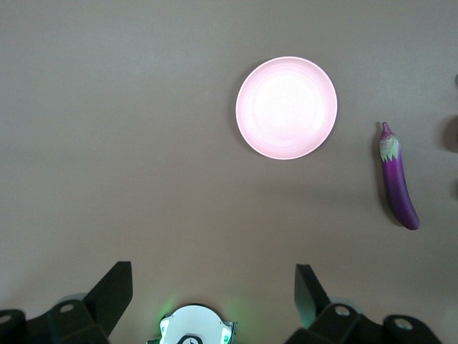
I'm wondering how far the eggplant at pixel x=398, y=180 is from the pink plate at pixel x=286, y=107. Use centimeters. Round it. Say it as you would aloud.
twenty-seven centimetres
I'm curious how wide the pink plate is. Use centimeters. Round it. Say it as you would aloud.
twenty centimetres
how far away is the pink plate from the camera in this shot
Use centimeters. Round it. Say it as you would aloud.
fifty-six centimetres
